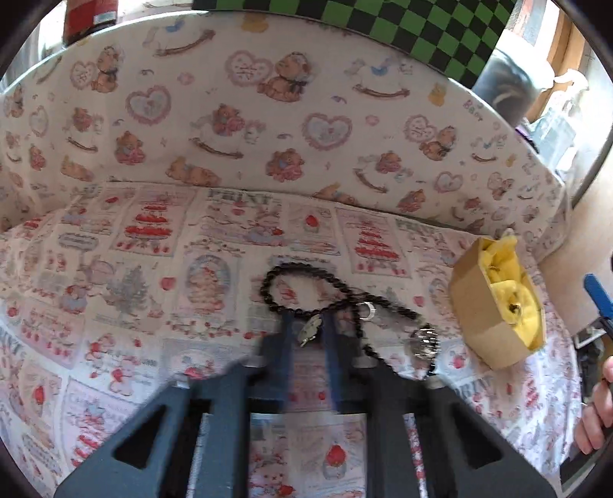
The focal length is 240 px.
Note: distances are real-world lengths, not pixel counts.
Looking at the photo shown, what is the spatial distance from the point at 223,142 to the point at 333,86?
3.41 inches

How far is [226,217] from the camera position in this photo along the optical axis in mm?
164

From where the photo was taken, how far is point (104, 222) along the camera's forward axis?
13.1 centimetres

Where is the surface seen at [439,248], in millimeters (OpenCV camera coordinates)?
(134, -8, 207)

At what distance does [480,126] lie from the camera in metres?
0.137

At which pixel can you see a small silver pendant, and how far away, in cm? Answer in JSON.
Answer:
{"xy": [311, 329], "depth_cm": 12.8}

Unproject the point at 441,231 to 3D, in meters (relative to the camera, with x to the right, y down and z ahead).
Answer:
(0.152, -0.027, 0.229)

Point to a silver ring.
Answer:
(367, 309)

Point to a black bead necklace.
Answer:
(290, 274)

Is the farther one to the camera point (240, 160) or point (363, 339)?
point (240, 160)

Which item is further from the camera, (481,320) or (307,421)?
(481,320)

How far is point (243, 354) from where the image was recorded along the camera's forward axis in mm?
110

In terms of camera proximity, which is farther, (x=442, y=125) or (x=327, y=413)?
(x=442, y=125)

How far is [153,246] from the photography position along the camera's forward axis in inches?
5.26

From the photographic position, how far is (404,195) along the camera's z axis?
0.678 feet

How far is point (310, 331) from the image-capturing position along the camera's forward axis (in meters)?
0.127

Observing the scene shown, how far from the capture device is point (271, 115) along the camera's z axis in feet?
0.450

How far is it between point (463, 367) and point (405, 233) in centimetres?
13.0

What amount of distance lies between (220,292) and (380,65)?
172mm

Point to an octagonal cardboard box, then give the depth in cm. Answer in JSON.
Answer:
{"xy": [475, 318], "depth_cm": 14.0}

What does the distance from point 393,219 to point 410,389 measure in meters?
0.178

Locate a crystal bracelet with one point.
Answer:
[423,340]
